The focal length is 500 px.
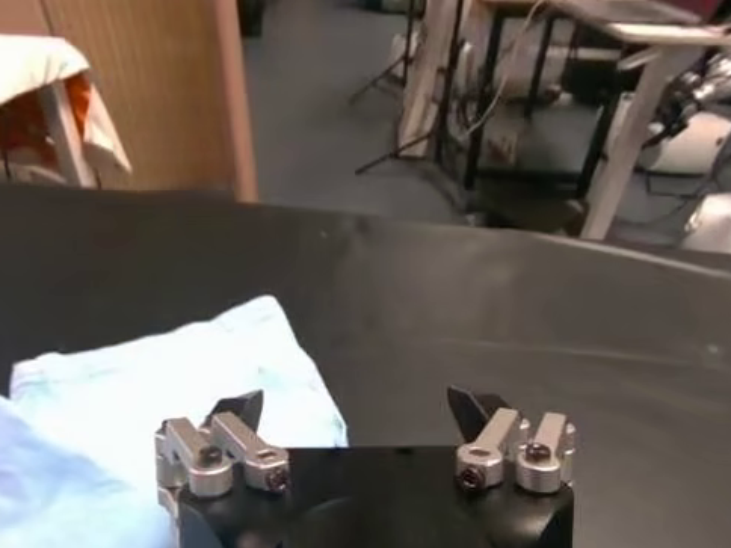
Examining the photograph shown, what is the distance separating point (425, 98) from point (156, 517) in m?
2.262

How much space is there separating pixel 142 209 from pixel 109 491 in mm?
276

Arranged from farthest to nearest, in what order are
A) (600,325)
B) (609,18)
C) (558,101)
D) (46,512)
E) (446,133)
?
(558,101), (446,133), (609,18), (600,325), (46,512)

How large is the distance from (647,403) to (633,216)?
2.081 meters

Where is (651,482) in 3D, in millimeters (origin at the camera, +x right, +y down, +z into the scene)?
(144, 106, 257)

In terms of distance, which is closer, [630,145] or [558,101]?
[630,145]

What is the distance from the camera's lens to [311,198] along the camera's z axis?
212.9 centimetres

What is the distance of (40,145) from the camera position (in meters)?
1.059

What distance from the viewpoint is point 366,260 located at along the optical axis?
0.393m

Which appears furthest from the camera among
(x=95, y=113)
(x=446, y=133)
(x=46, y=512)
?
(x=446, y=133)

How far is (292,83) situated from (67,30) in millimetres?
2022

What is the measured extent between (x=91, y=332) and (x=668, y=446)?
35.0cm

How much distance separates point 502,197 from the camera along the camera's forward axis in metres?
2.187

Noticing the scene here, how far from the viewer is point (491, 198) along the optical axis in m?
2.170

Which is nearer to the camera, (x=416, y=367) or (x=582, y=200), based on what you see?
(x=416, y=367)

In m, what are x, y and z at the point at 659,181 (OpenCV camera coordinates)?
(1.359, -0.426, 2.390)

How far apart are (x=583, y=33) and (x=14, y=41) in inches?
130.05

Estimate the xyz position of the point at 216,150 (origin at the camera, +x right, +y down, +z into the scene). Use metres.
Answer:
(-0.573, -0.475, 1.883)

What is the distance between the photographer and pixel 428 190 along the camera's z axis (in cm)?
221.1

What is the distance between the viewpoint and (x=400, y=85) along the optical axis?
11.136 feet

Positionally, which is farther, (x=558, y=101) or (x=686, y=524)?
(x=558, y=101)

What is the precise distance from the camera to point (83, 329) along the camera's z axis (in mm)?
316

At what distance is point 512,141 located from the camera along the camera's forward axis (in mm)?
2616
